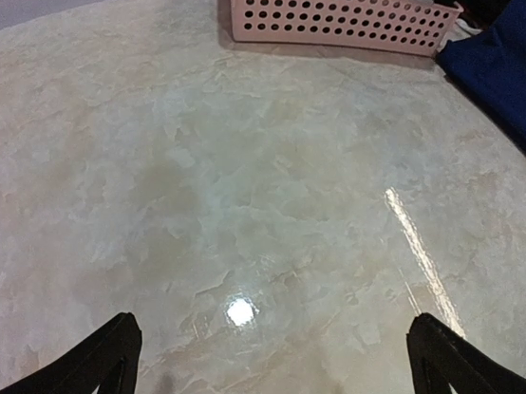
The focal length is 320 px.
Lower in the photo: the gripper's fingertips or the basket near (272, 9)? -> the gripper's fingertips
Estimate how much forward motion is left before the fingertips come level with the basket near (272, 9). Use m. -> about 0.292 m
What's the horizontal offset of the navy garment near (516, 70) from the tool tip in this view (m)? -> right: 0.322 m
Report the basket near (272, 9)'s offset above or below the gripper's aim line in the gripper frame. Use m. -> up: 0.110 m
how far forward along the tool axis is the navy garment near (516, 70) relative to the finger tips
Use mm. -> about 296 mm
